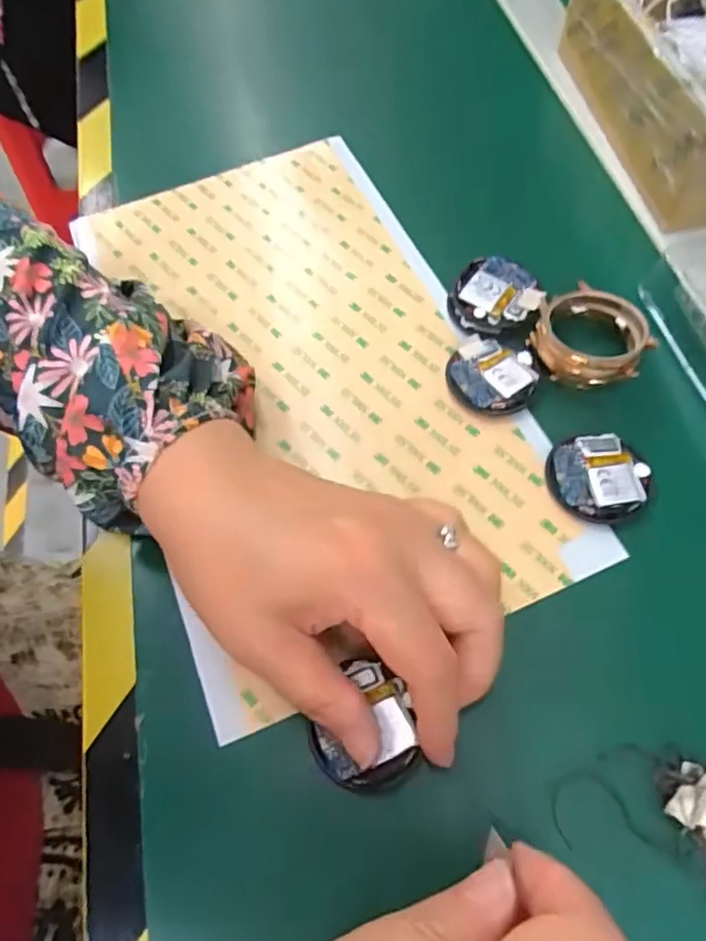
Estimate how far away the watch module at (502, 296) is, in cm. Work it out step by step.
Opposite edges: (447, 296), (545, 296)
Physical size ≈ 4.8 cm
Apparent size = 545 - 447 = 98 px
Focal length ≈ 610 px
Distance from the camera = focal length × physical size / apparent size = 610 × 4.8 / 98 = 29.9 cm
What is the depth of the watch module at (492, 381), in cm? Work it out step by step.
Opposite edges: (445, 375), (539, 375)
Physical size ≈ 4.4 cm
Apparent size = 539 - 445 = 94 px
Distance from the camera = focal length × physical size / apparent size = 610 × 4.4 / 94 = 28.6 cm
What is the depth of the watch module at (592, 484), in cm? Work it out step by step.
Opposite edges: (545, 478), (651, 478)
Physical size ≈ 4.4 cm
Apparent size = 651 - 545 = 106 px
Distance from the camera = focal length × physical size / apparent size = 610 × 4.4 / 106 = 25.3 cm
